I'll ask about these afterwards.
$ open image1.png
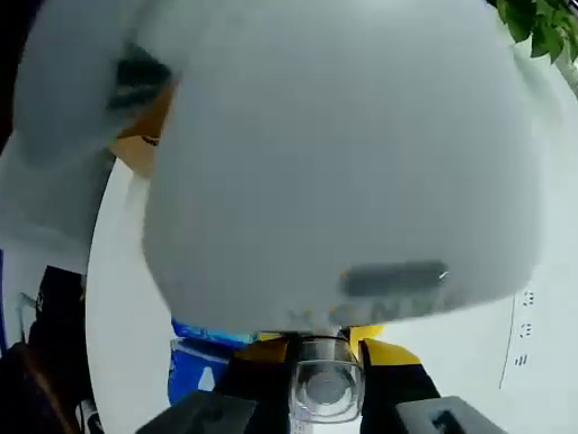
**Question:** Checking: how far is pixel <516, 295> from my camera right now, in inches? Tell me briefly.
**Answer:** The camera is separated from pixel <516, 295> by 6.9 inches.

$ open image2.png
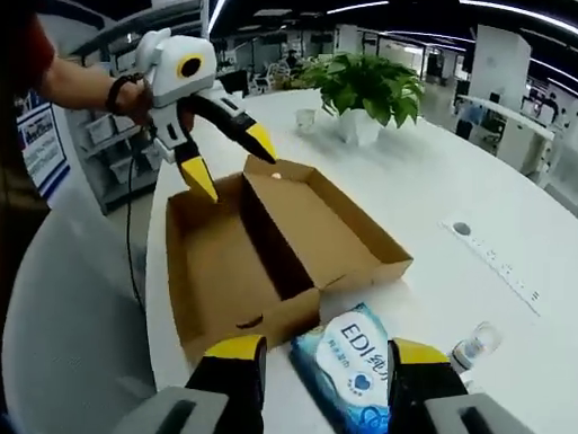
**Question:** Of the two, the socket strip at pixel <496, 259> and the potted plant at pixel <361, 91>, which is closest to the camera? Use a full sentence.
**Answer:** Between the socket strip at pixel <496, 259> and the potted plant at pixel <361, 91>, the one closer to the camera is the socket strip.

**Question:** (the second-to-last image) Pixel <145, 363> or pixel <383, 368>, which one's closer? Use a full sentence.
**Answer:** Between pixel <383, 368> and pixel <145, 363>, the lens is nearest to pixel <383, 368>.

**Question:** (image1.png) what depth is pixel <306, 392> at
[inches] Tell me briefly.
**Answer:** Looking through the camera, pixel <306, 392> is about 2.9 inches away.

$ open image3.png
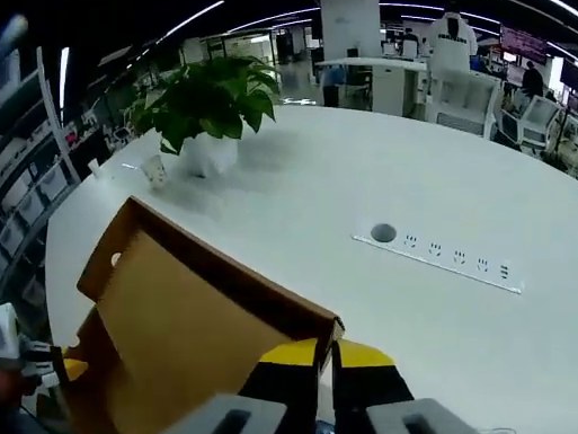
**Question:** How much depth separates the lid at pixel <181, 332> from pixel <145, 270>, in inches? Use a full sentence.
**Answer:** From the camera, pixel <145, 270> is more distant than the lid at pixel <181, 332> by 2.2 inches.

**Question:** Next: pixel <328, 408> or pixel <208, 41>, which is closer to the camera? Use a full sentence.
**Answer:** Measured from the camera, the closer of pixel <328, 408> and pixel <208, 41> is pixel <328, 408>.

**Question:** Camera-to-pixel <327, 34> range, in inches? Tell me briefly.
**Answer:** The camera sees pixel <327, 34> at a depth of 152.1 inches.

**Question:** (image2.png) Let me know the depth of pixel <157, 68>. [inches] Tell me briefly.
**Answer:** Pixel <157, 68> lies at roughly 7.0 inches from the camera.

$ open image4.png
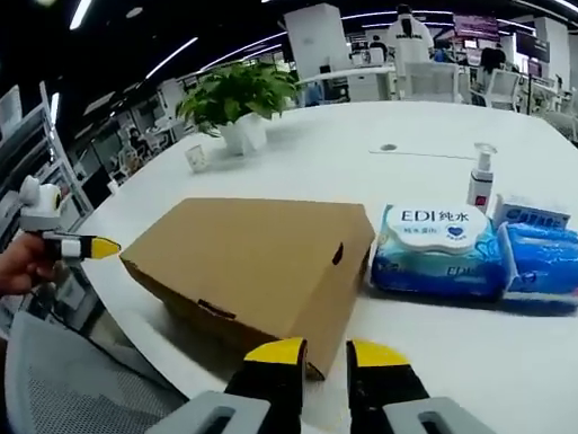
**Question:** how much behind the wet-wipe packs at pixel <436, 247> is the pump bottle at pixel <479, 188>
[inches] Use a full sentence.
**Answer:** The distance from the camera to the pump bottle at pixel <479, 188> exceeds that to the wet-wipe packs at pixel <436, 247> by 1.4 inches.

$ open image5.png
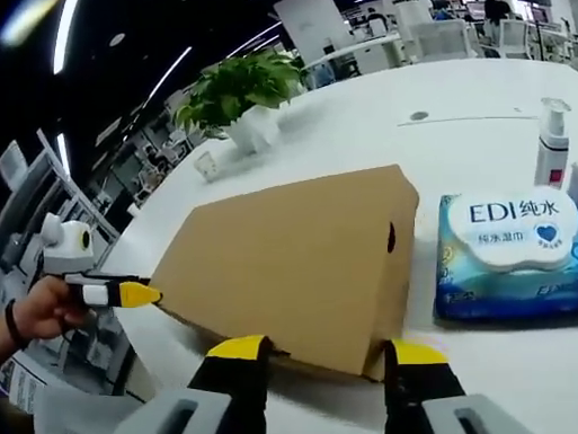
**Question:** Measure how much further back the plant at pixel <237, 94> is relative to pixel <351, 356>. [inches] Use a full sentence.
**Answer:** The plant at pixel <237, 94> is more remote from the camera than pixel <351, 356> by 18.5 inches.

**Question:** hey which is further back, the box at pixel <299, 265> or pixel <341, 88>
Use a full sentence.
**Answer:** Comparing the box at pixel <299, 265> with pixel <341, 88>, the object at greater depth is pixel <341, 88>.

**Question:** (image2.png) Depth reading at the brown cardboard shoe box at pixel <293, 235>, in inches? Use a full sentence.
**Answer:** The z-distance from the camera to the brown cardboard shoe box at pixel <293, 235> is 11.9 inches.

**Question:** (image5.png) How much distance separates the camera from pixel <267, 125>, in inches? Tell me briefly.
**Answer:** The camera is separated from pixel <267, 125> by 26.6 inches.

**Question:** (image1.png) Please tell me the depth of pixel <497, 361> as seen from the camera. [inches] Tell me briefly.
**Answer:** Measured from the camera, pixel <497, 361> is 6.1 inches away.

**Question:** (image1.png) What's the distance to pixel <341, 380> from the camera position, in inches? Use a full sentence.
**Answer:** The distance between the camera and pixel <341, 380> comes out to 3.0 inches.

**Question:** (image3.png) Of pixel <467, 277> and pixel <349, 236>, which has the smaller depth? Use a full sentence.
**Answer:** Of pixel <467, 277> and pixel <349, 236>, the camera is closer to pixel <467, 277>.

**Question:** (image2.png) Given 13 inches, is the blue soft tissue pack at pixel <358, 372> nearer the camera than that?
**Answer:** Yes.

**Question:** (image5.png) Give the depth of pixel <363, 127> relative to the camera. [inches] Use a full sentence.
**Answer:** Seen from the camera, pixel <363, 127> lies at a depth of 18.5 inches.

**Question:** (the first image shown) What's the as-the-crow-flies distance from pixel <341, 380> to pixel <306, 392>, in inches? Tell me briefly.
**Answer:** From pixel <341, 380> to pixel <306, 392> it is 0.6 inches.

